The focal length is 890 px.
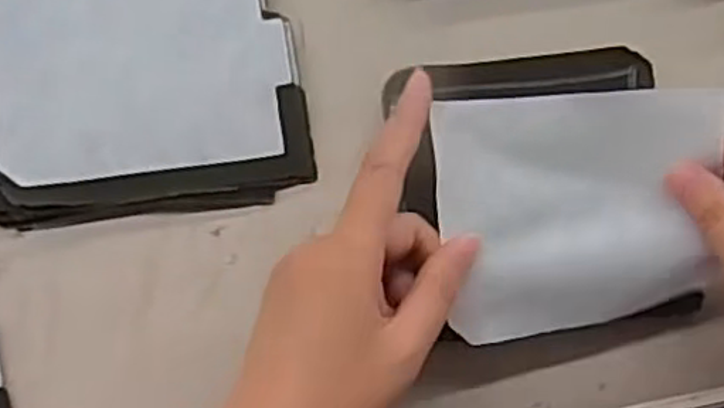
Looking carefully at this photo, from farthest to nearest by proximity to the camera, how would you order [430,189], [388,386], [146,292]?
1. [146,292]
2. [430,189]
3. [388,386]

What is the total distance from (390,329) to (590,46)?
194 mm

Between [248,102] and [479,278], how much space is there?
0.139 m

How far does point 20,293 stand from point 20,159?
0.060 metres

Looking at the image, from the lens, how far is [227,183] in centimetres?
42.7

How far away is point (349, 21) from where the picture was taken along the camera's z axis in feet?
1.470

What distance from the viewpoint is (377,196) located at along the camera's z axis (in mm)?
346

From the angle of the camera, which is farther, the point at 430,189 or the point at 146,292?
the point at 146,292

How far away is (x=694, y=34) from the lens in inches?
17.36

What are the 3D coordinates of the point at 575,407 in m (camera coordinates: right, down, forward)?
(0.101, 0.096, 0.403)

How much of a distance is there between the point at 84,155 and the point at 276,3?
113mm

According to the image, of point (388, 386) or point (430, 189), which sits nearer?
point (388, 386)

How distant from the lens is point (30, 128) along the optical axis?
0.432 meters

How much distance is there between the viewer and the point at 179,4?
0.443 meters

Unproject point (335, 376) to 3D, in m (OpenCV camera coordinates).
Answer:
(-0.009, 0.065, 0.330)

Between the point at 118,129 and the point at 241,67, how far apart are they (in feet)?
0.205

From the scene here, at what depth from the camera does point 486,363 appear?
405 mm

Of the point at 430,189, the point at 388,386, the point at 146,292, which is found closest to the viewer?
the point at 388,386

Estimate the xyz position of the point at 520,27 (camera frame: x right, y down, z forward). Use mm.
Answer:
(81, -87, 449)

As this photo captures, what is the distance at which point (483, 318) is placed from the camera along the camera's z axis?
1.228 feet

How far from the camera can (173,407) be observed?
40.6 centimetres

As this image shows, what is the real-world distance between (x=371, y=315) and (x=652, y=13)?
227mm

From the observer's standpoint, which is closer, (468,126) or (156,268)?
(468,126)
